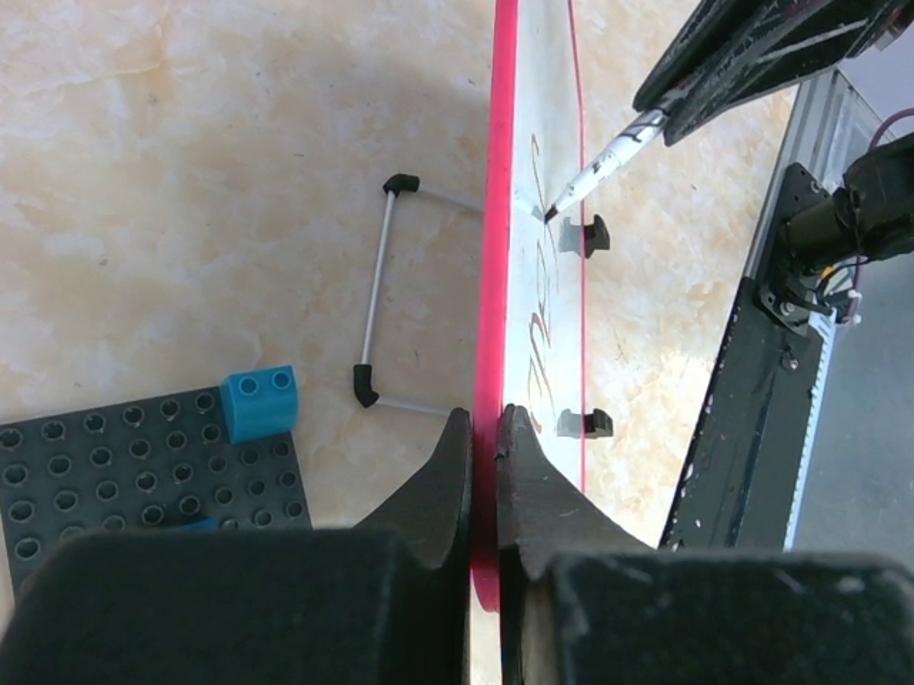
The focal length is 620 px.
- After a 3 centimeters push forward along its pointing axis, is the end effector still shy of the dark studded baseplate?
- Yep
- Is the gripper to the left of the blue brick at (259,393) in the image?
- Nope
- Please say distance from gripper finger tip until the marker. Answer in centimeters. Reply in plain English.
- About 13.7 centimeters.
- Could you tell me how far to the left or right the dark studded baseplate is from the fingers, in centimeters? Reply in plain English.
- 17.0 centimeters to the left, more or less.
